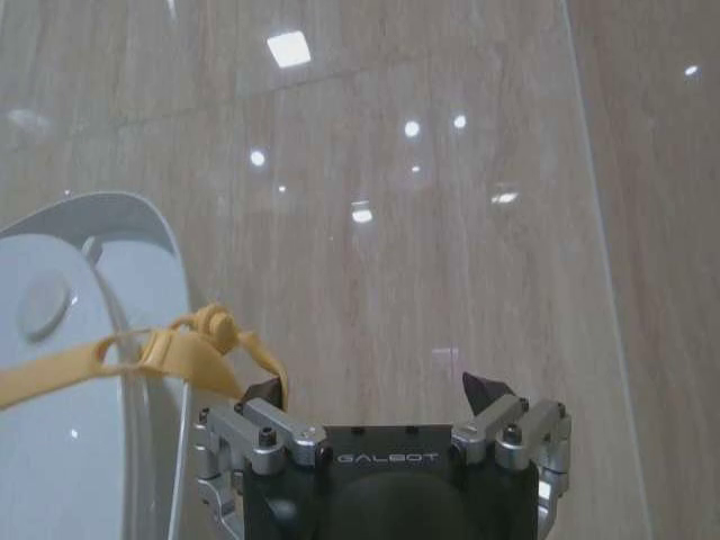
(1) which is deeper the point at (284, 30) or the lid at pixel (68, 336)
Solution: It's the point at (284, 30).
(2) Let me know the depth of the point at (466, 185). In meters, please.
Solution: Looks like 0.450 meters.
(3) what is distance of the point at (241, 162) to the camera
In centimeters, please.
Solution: It's about 52.8 centimeters away.
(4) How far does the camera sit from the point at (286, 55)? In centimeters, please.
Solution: Close to 54.1 centimeters.
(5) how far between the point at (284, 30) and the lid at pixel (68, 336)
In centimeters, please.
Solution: Around 46.5 centimeters, point to point.
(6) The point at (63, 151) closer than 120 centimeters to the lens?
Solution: yes
